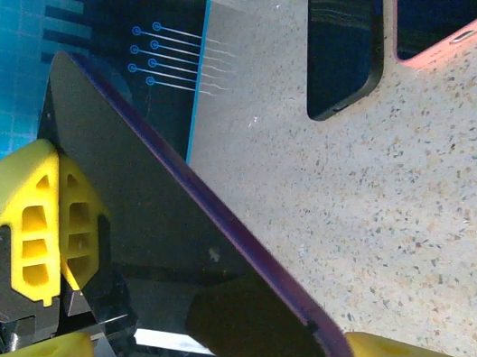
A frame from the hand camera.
Input: With columns numbered from the right edge, is the column shift that would bring the pink case near 431,53 to the centre positive or negative?
Output: positive
Input: To spot the pink case near 431,53 near the beginning of an edge-to-edge sweep of the photo, should the sweep begin at the right or left edge?
Output: right
